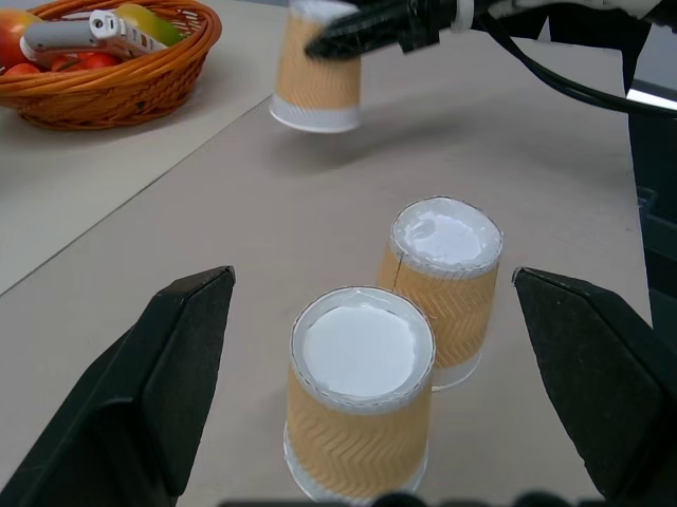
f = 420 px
**Question:** I wonder if the spot at pixel (616, 405) is further away from the camera than the spot at pixel (643, 251). Format: JSON
**Answer:** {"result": false}

**Question:** Answer this for the image: the spot at pixel (368, 329) closer to the camera than the spot at pixel (433, 223)? Format: JSON
**Answer:** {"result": true}

**Question:** How far does the camera sit from the spot at pixel (496, 203)? Use inches. No need to be exact. Format: JSON
**Answer:** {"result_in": 13}

**Question:** Would the spot at pixel (454, 165) be more than 10 inches from the camera in this shot? Format: JSON
**Answer:** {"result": true}

**Question:** camera to the spot at pixel (430, 150) distance pls
Use inches. No need to be exact. Format: JSON
**Answer:** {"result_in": 15}

